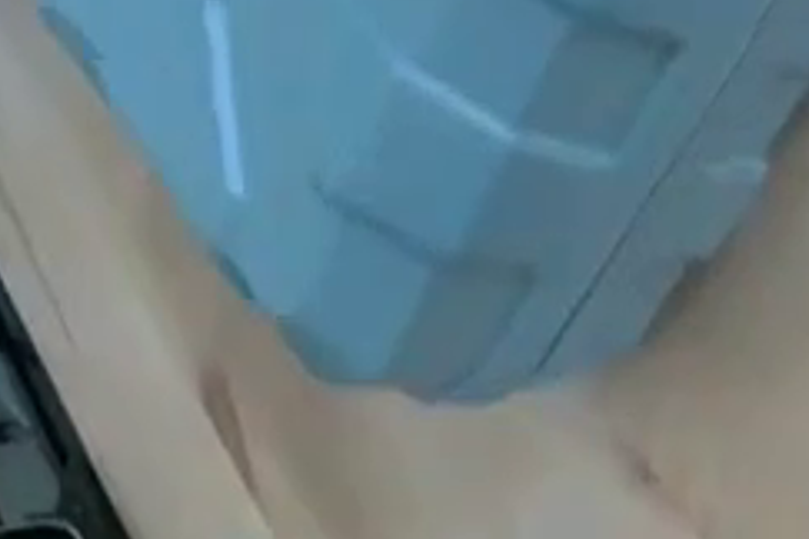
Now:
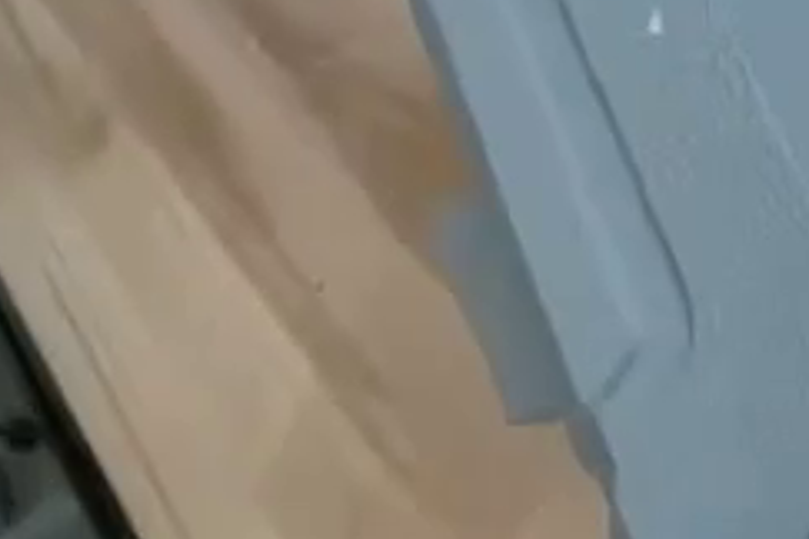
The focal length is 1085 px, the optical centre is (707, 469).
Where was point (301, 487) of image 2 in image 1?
[168, 255]
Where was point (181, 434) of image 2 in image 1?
[40, 171]
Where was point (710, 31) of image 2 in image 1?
out of view
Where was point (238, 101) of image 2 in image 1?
out of view
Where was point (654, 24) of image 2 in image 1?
out of view
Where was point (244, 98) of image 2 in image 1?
out of view
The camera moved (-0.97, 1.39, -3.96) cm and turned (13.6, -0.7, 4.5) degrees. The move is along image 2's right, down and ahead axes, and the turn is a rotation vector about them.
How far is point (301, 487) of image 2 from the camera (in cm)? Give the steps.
Match in image 1: (168, 255)
Lens distortion: small
Without the rotation = (168, 255) rotated by (-13.6, 0.7, -4.5) degrees = (187, 557)
Parallax in x = 187 - 301 = -114 px
Pixels from centre = 187 - 707 = -520 px
Depth = (focal length * move right - pixels from centre * move ahead) / parallax = (1085 * (-0.97) - (-520) * (-3.96)) / (-114) = (-1052.45 - 2059.2) / (-114) = -3111.65 / (-114) = 27.3 cm
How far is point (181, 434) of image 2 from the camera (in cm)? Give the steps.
Match in image 1: (40, 171)
Lens distortion: too large to triangulate
Depth ~ 30.8 cm
